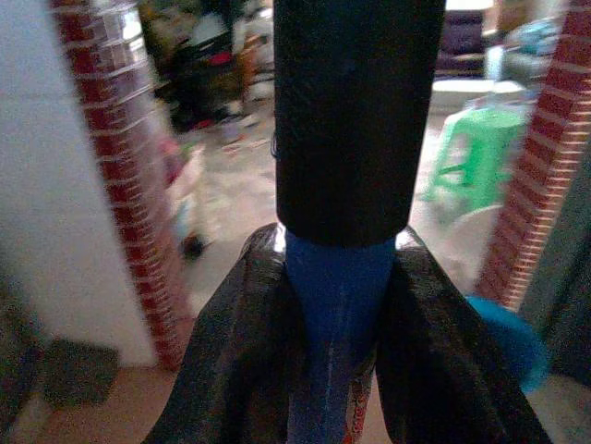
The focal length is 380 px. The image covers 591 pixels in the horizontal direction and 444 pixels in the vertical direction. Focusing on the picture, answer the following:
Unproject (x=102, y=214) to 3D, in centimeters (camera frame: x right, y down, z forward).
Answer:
(-37.9, -0.7, 74.3)

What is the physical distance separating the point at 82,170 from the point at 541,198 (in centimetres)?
92.4

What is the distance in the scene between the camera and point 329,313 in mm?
69

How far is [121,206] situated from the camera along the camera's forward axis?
28.71 inches

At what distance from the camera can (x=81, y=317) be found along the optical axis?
0.869 meters

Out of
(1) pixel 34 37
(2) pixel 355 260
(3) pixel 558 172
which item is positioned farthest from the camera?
(3) pixel 558 172

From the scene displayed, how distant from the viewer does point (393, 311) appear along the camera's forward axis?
0.233 ft

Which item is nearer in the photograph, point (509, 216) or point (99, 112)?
point (99, 112)

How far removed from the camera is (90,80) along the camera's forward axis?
61.3 cm

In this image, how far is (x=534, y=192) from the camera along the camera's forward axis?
0.824 m

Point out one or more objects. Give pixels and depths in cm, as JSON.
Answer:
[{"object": "blue handle", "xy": [337, 323], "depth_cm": 7.1}]

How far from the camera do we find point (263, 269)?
69mm

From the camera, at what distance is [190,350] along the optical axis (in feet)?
0.205

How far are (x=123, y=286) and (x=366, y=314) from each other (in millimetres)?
861

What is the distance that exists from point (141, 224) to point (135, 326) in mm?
279

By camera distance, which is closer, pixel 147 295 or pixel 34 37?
pixel 34 37

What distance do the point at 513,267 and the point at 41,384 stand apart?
1135 millimetres

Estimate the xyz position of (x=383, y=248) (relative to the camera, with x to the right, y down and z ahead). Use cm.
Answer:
(1.5, 0.5, 6.6)
